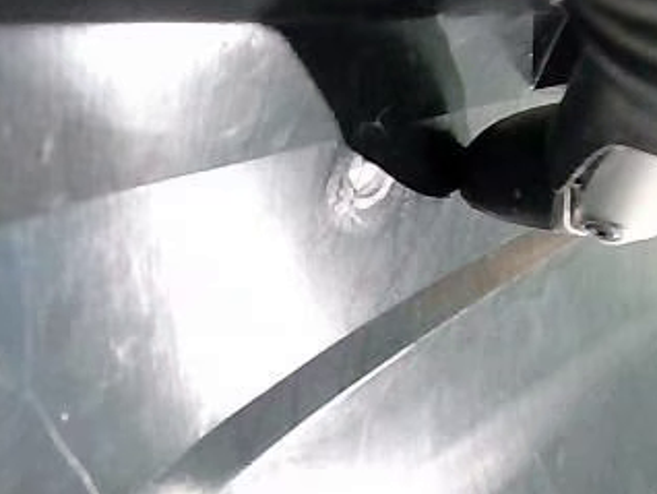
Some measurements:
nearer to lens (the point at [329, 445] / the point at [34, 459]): the point at [34, 459]
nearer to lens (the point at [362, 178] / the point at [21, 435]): the point at [21, 435]
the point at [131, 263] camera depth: 9.0 centimeters
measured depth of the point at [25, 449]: 8.3 centimeters
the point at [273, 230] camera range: 9.8 centimeters
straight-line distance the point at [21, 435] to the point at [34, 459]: 0.4 centimeters
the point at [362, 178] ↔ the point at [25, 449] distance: 6.5 centimeters
